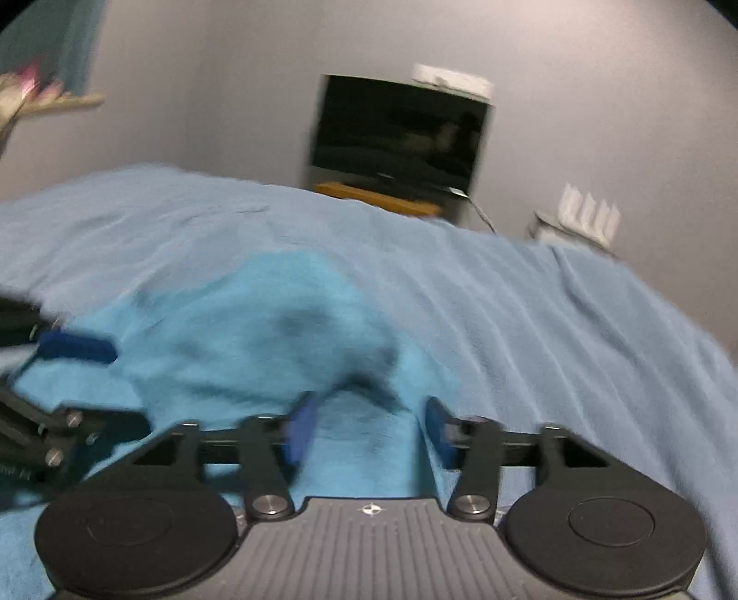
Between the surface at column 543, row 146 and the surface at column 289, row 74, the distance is 4 feet.
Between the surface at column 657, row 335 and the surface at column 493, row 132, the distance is 5 feet.
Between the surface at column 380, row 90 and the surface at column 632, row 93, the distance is 4 feet.
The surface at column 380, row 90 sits 4 feet from the camera.
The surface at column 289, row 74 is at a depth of 5 feet.
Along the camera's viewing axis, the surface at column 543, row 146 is 4 feet out.
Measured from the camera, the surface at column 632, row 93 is 4 feet away.
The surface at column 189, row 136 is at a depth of 6 feet.
